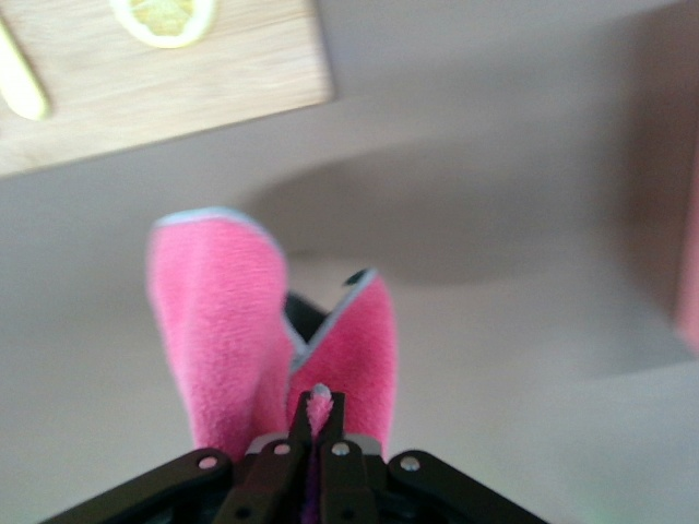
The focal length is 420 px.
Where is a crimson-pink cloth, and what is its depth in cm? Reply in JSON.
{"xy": [241, 362], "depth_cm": 15.3}
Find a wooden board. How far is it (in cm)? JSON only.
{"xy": [122, 93], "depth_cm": 28.5}
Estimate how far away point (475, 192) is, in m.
0.340
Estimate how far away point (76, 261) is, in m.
0.355
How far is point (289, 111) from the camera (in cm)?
30.3
